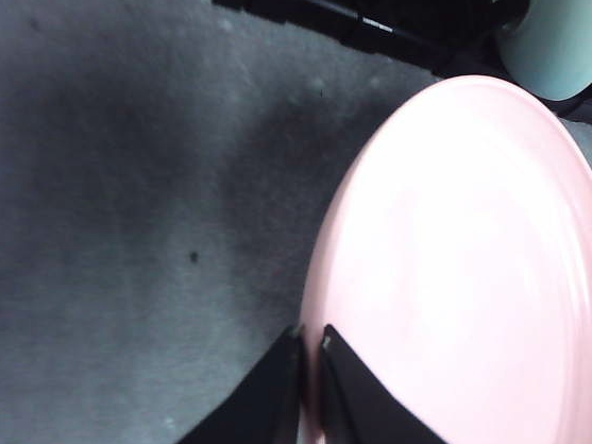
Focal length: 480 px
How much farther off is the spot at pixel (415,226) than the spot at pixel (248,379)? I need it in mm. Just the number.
70
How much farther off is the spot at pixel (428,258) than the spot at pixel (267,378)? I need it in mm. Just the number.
73
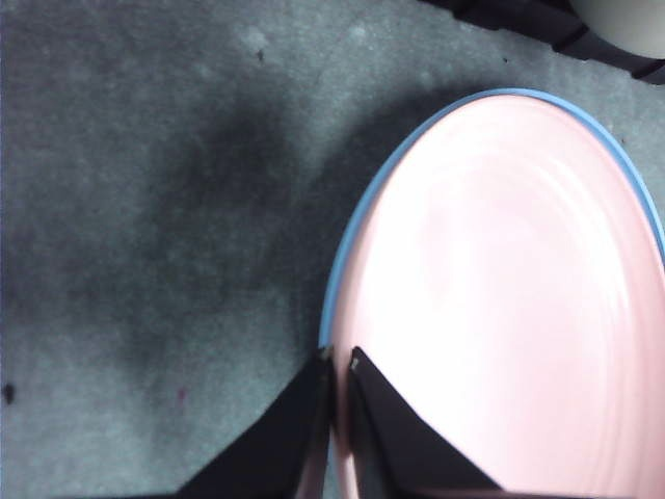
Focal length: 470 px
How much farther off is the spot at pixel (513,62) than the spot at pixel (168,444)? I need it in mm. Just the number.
84
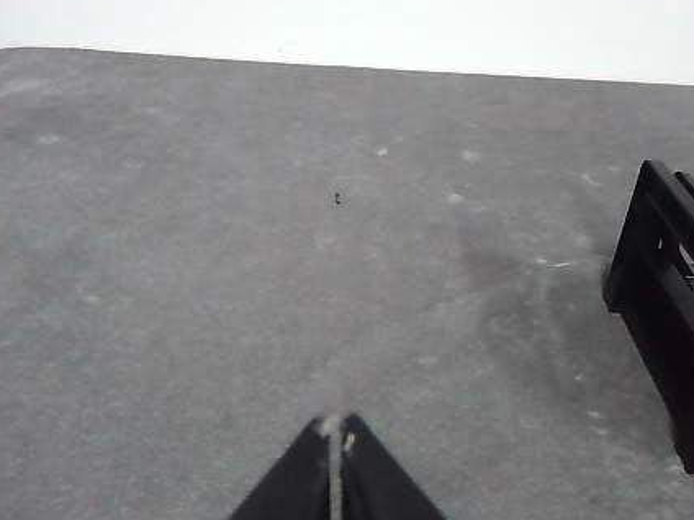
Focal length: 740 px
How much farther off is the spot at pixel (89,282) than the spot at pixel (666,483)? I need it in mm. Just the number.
95
